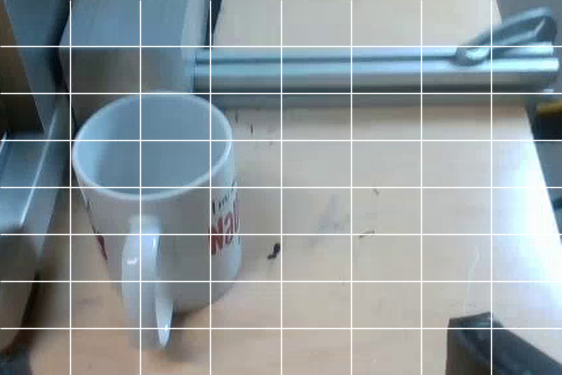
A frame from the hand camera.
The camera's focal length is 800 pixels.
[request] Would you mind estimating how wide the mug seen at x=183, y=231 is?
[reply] approx. 0.077 metres
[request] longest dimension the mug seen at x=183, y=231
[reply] approx. 0.119 metres
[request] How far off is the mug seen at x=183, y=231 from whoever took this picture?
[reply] approx. 0.394 metres
